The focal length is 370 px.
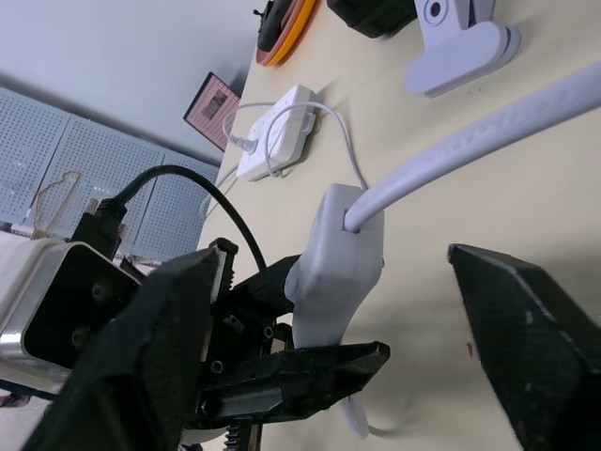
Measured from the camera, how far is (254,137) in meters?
0.52

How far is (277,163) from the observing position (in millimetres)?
439

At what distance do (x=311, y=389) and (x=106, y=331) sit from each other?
6.9 centimetres

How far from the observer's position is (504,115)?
0.221 feet

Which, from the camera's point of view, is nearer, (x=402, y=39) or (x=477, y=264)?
(x=477, y=264)

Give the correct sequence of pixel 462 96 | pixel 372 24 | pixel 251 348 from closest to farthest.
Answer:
pixel 251 348
pixel 462 96
pixel 372 24

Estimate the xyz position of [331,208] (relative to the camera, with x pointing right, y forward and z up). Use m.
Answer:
(0.009, 0.096, 0.004)

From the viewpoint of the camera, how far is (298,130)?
411 mm

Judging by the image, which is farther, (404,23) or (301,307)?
(404,23)

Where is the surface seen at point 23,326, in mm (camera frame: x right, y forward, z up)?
(-81, 108, -30)

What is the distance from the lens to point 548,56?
0.18m

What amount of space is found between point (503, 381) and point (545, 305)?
0.070 ft

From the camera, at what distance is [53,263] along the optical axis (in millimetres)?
120

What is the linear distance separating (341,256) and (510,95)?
0.17 m

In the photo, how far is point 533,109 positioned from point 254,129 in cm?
50.2

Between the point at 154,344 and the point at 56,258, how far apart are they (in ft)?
0.26

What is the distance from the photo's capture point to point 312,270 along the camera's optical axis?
9.6 cm

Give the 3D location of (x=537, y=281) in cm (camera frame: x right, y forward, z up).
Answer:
(4.6, 7.0, -1.1)

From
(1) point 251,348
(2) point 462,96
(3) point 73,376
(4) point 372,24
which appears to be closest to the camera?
(3) point 73,376

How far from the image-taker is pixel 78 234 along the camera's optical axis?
0.15m

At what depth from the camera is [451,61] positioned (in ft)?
0.73

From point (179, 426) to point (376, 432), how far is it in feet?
0.52

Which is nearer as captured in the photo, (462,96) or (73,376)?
(73,376)
